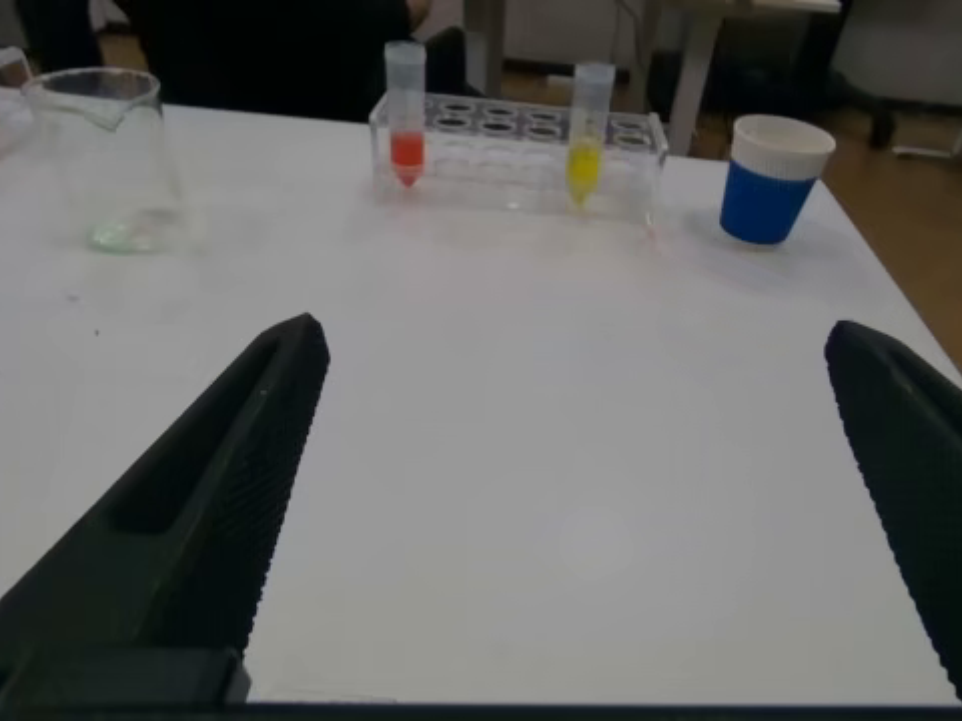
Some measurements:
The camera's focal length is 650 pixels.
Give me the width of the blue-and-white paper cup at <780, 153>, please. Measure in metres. 0.062 metres
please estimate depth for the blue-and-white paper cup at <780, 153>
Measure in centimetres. Looks like 48.2 centimetres.
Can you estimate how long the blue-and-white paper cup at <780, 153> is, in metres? Roughly 0.101 metres.
